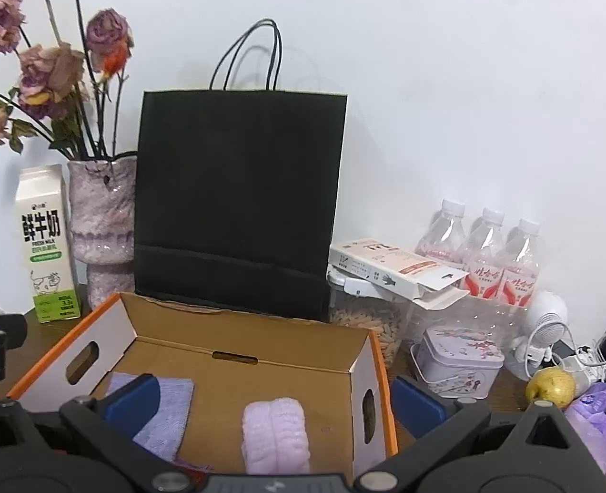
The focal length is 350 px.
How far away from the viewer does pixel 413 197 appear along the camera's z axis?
47.9cm

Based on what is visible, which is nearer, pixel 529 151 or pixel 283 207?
pixel 283 207

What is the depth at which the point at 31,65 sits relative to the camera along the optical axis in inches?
10.48

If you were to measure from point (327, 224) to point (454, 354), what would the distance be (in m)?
0.218

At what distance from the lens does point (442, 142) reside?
1.472 ft

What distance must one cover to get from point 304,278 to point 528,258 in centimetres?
32.5

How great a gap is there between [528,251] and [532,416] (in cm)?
45.4

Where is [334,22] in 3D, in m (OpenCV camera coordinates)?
(0.048, -0.313, 0.420)

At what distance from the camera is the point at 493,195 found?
0.456m

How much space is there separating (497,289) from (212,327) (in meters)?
0.390

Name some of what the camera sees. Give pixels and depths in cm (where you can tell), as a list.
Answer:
- black paper bag [240, 198]: 39.7 cm
- purple bag [604, 420]
- pear [552, 386]: 34.0 cm
- tin [459, 363]: 38.3 cm
- rolled light-purple towel [276, 436]: 25.5 cm
- flat folded purple cloth [173, 408]: 32.1 cm

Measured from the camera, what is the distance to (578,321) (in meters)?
0.476

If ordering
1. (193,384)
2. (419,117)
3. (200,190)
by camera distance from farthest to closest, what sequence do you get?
(419,117) → (200,190) → (193,384)

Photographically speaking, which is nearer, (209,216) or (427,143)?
(209,216)

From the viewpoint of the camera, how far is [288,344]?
0.418m

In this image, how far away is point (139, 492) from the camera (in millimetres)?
47

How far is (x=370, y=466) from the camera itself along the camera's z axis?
25.4 centimetres

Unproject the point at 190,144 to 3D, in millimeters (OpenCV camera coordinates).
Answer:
(-128, -123, 390)
